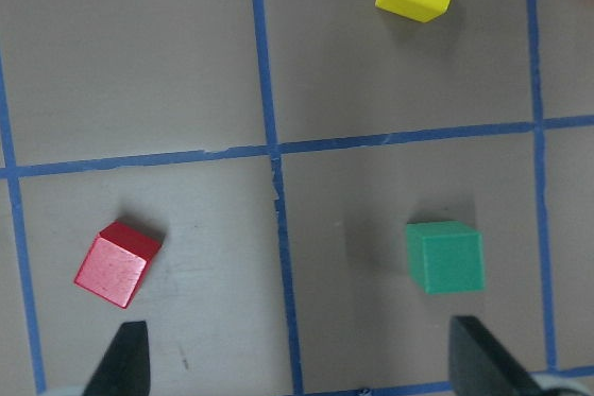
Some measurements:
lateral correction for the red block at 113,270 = left
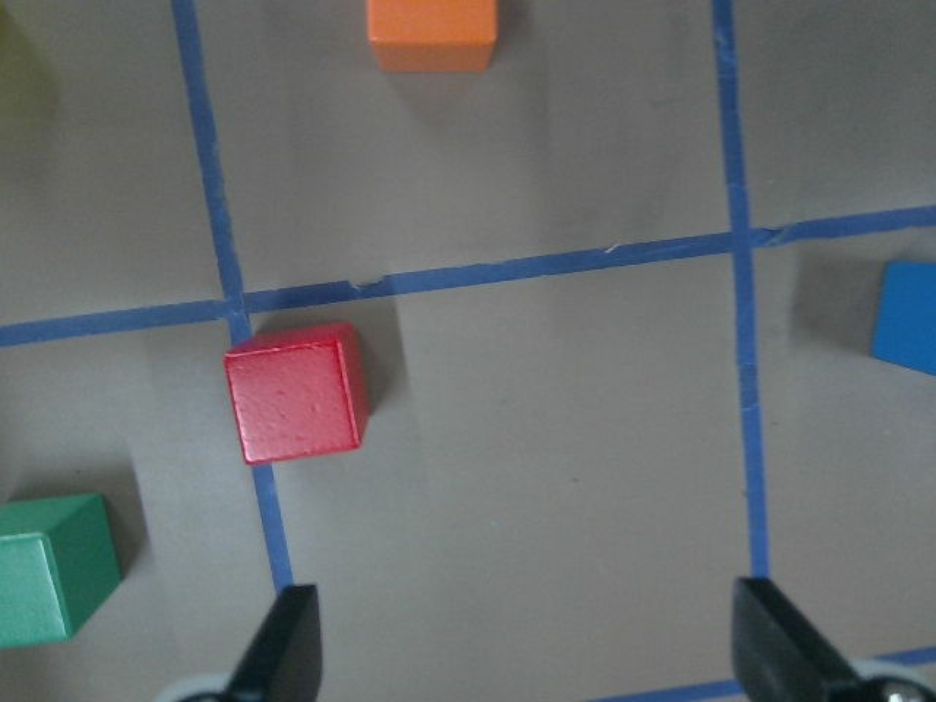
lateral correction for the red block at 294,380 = left
